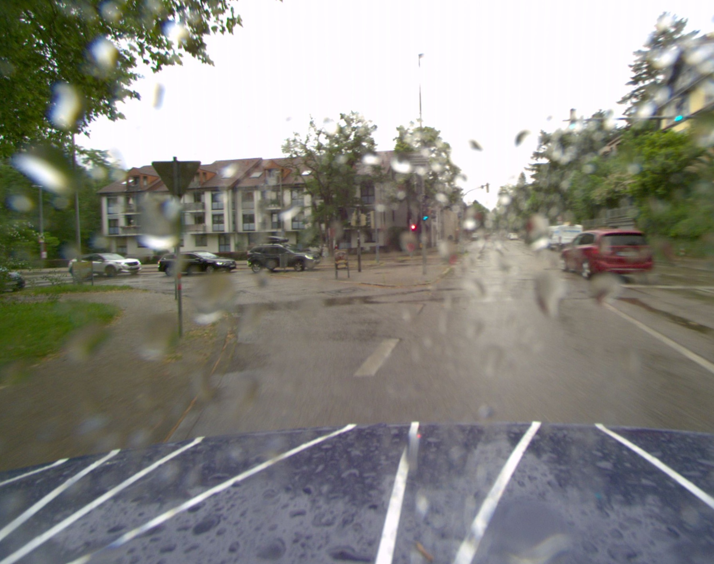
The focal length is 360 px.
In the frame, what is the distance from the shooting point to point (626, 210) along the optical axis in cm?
2769

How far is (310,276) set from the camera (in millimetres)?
18937

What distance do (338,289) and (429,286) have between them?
3.24 metres

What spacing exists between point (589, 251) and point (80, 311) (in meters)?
14.8

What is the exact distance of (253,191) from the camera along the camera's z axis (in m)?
46.3

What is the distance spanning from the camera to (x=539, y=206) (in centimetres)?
4644

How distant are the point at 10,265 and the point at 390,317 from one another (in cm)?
1135

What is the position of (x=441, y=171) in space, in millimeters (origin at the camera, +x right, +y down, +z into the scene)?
(9476, -12127, 37665)

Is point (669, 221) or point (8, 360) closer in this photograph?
point (8, 360)

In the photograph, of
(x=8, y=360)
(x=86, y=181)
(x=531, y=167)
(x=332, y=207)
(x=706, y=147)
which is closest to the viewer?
(x=8, y=360)

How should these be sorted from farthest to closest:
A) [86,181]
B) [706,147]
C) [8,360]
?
1. [86,181]
2. [706,147]
3. [8,360]

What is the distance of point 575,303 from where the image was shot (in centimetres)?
775

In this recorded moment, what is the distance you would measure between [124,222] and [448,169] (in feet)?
139

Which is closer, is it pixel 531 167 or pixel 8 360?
pixel 8 360

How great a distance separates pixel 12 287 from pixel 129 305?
2758 millimetres

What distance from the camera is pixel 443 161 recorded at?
128 feet

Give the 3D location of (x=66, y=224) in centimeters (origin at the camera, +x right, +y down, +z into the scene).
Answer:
(-3775, -799, 5430)

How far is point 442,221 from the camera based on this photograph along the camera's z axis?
61.1 m

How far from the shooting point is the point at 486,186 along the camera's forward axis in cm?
2824

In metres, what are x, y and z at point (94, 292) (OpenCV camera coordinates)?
(-10.93, 0.30, 17.59)

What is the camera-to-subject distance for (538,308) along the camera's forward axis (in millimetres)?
7641

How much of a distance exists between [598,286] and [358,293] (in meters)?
7.32

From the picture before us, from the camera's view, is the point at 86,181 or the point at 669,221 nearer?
the point at 669,221
